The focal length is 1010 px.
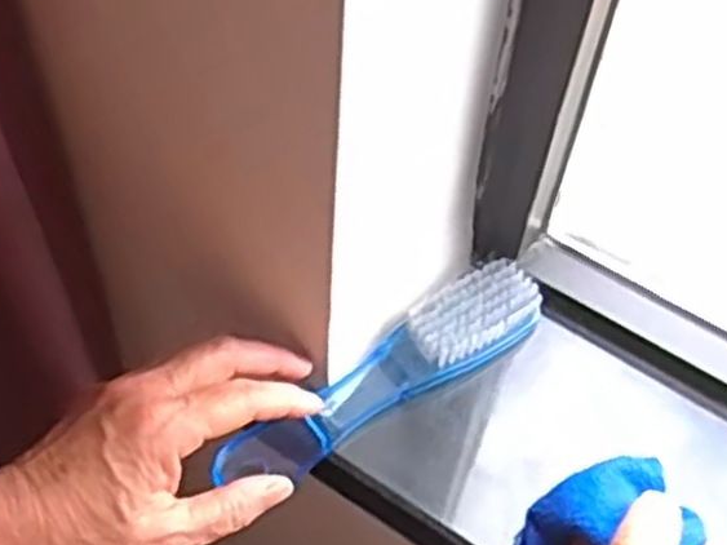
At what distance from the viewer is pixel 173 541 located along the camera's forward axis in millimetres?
419

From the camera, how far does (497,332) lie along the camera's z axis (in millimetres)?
511

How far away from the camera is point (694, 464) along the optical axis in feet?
3.500

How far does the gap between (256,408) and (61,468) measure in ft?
0.267

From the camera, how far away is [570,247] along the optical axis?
55.9 centimetres

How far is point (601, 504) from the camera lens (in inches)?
17.33

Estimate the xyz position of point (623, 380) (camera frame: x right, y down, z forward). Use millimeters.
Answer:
(284, 118, 1091)

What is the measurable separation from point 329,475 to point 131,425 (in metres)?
0.118

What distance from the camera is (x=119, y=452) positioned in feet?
1.338

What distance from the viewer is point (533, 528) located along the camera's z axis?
1.508 feet

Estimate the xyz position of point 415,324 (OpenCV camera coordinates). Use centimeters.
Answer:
(2.6, 2.6, 50.5)

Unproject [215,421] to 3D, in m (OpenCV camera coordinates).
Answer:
(-0.061, 0.062, 0.424)

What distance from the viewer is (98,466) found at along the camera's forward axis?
0.409 metres

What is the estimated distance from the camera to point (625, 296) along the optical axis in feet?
1.780
